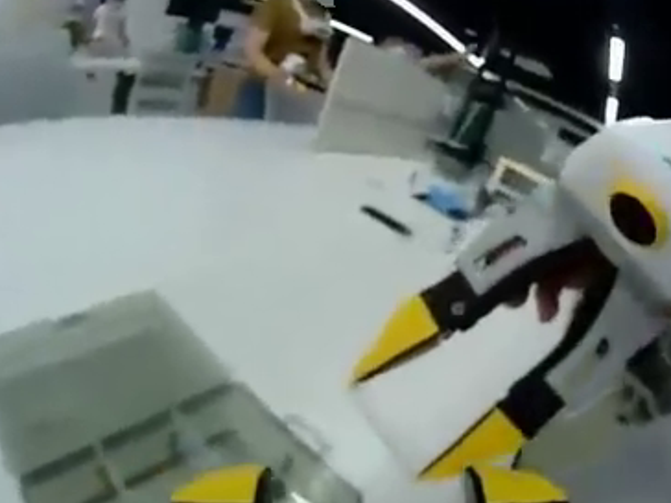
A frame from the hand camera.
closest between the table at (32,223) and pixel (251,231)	table at (32,223)
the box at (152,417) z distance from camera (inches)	7.9
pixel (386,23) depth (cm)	414.3
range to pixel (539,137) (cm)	445.9
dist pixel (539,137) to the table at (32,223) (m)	5.259
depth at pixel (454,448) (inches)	5.7
